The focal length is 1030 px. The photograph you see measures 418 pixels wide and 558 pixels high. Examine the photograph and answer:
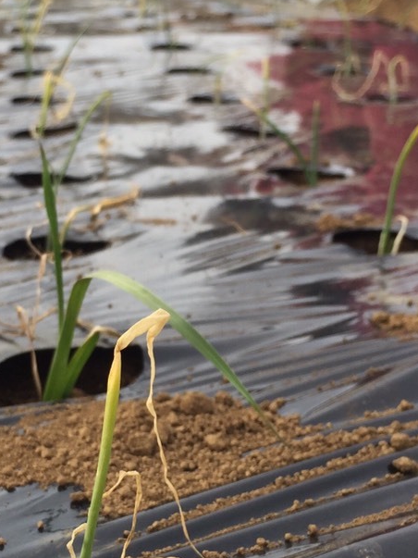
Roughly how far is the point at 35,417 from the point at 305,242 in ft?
2.87

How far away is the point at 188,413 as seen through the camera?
146 centimetres

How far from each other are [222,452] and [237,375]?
26 cm

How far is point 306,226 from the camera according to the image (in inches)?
90.0

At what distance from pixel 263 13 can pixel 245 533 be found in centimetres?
474

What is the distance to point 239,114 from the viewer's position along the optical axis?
3.32 meters

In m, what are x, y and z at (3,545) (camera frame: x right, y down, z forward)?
(-0.24, 0.31, 1.20)

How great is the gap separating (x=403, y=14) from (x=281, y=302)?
3.76m

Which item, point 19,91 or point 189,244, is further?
point 19,91

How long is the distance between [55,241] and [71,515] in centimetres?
40

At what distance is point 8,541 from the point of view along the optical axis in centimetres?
121

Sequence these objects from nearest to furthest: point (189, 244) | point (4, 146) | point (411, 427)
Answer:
point (411, 427) → point (189, 244) → point (4, 146)

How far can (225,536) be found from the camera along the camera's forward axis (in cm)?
121

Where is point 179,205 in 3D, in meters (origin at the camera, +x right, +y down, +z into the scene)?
(-0.07, -0.17, 2.46)

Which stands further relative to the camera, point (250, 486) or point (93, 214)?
point (93, 214)

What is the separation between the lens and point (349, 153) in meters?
2.88

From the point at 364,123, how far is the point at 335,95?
0.37m

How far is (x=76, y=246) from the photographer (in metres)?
2.23

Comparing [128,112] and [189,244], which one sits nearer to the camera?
[189,244]

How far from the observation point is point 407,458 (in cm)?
133

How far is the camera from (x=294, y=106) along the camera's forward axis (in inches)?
134

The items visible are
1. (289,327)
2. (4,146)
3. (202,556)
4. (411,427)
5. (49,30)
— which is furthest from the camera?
(49,30)

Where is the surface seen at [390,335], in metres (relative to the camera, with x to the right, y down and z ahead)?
(0.30, 0.09, 1.73)
